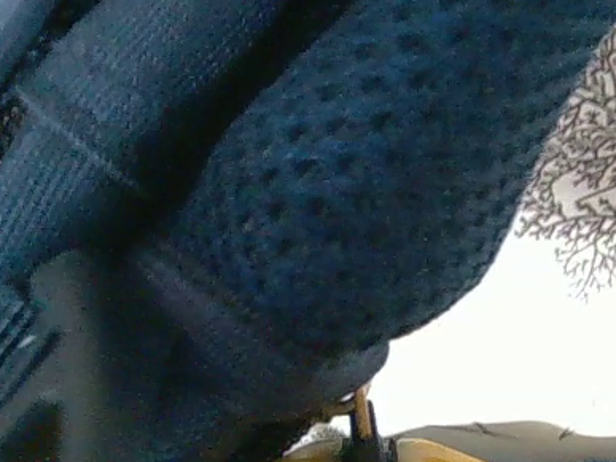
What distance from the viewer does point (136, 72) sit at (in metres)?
0.062

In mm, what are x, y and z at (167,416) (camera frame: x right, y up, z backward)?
(-14, -18, -63)

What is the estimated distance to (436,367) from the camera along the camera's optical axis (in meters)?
0.145

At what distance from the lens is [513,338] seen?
0.451ft

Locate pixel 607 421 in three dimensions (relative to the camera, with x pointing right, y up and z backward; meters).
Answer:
(0.066, -0.042, -0.130)

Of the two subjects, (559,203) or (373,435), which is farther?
(559,203)

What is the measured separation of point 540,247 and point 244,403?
3.59 inches

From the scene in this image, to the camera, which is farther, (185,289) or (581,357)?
(581,357)

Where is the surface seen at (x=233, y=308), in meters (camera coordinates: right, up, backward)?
(-0.007, -0.008, -0.063)

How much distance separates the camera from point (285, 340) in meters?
0.064

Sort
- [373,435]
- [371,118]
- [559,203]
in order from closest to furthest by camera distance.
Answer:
[371,118], [373,435], [559,203]

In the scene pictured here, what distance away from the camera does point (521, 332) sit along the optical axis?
137mm

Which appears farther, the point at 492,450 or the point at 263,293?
the point at 492,450

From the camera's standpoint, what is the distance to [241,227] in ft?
0.202

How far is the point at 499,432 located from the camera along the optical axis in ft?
0.461

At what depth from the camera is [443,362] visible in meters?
0.145

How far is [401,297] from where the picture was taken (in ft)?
0.217

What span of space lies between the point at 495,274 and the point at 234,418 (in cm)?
8.8

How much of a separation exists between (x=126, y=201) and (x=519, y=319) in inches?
3.95

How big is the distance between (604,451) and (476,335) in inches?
1.47

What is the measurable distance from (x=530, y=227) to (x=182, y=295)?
0.310 ft

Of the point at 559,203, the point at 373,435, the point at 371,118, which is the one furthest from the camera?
the point at 559,203

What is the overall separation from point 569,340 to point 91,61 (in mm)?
113
